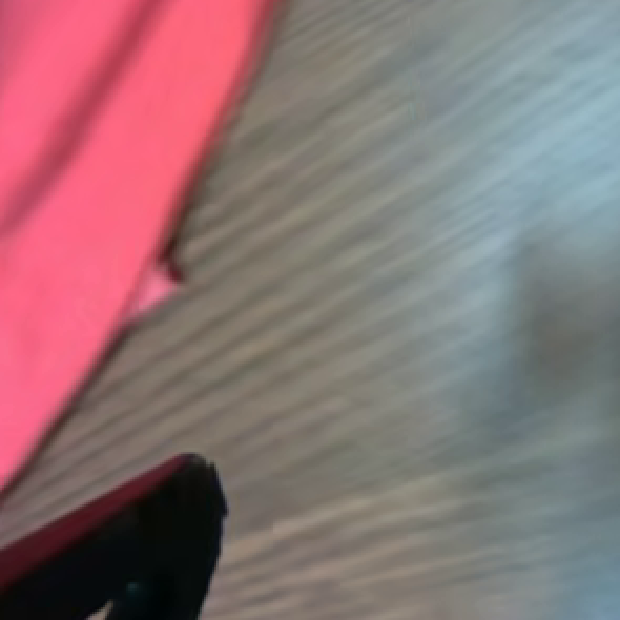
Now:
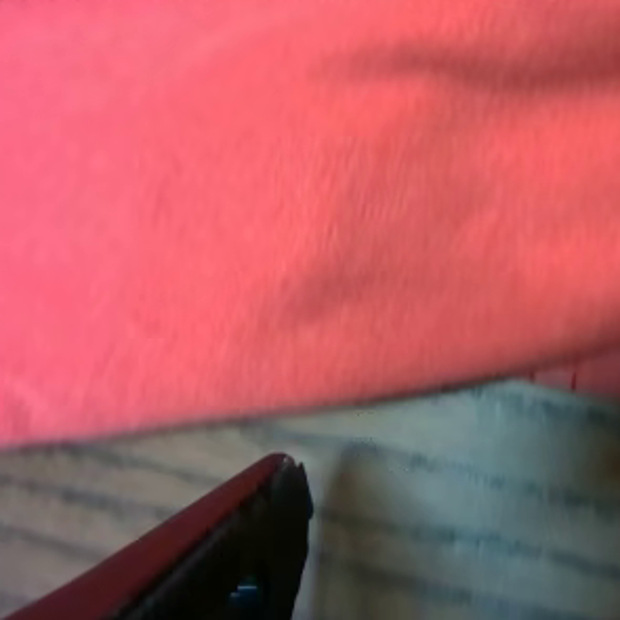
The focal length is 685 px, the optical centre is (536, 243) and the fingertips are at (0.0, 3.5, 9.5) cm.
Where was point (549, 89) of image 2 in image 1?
[23, 218]
